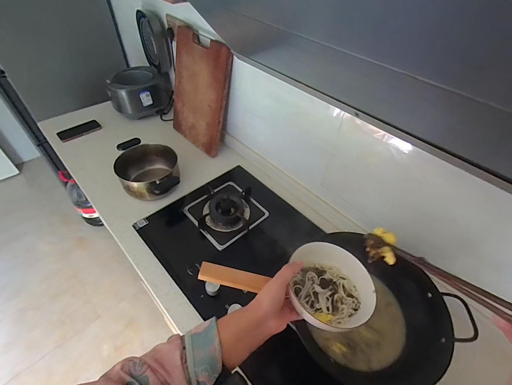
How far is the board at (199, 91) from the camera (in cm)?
98.8
